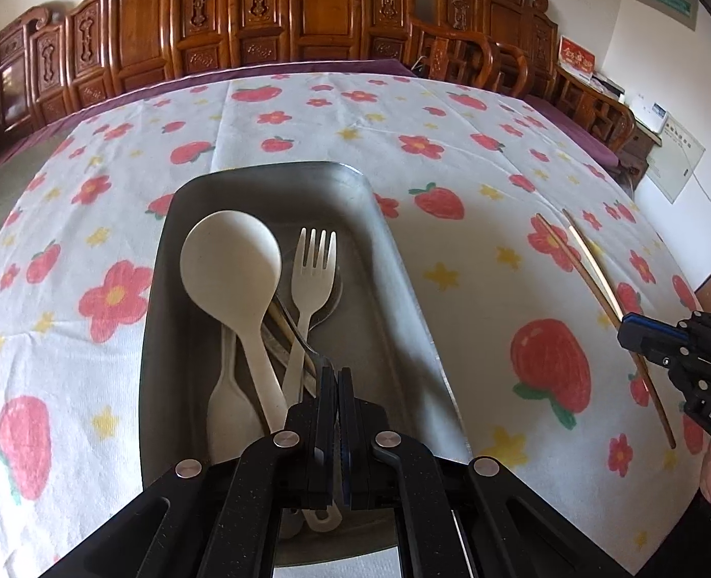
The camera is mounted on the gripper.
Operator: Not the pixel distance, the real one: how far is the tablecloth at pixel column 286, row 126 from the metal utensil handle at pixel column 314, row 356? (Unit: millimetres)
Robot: 295 mm
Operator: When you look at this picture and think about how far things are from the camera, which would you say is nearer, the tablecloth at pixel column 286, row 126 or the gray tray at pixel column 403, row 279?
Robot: the gray tray
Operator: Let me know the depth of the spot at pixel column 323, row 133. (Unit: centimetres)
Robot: 33.1 cm
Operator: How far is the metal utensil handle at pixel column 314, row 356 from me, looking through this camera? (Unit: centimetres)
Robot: 16.7 cm
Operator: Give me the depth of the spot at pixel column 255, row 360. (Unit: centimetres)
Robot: 14.3 cm
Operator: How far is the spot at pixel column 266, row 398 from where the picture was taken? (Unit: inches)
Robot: 5.3 in
